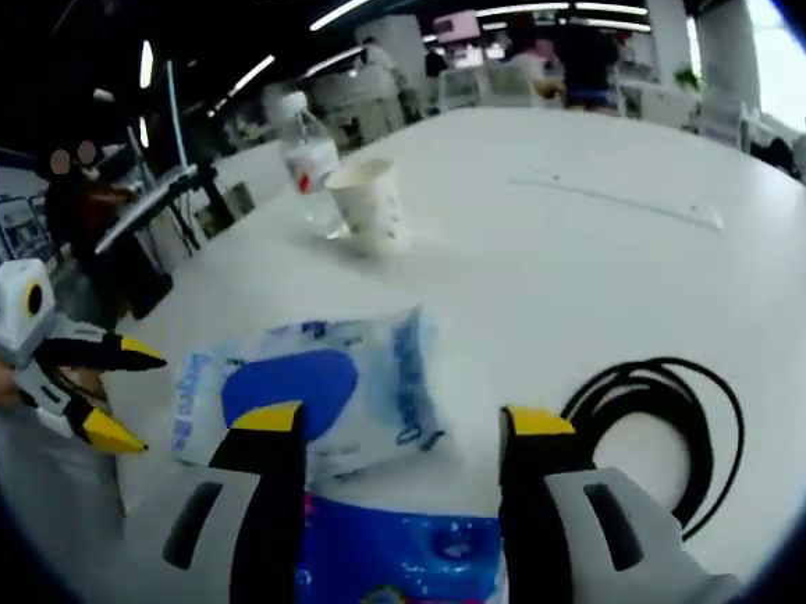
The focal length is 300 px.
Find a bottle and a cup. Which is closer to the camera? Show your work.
Bottle: at (309, 151), depth ~ 27.8 cm
Cup: at (362, 188), depth ~ 23.8 cm
Comparison: 23.8 < 27.8
Closer to the camera: cup
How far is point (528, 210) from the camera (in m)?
0.29
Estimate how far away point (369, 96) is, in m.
3.05
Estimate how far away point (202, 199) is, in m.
1.50
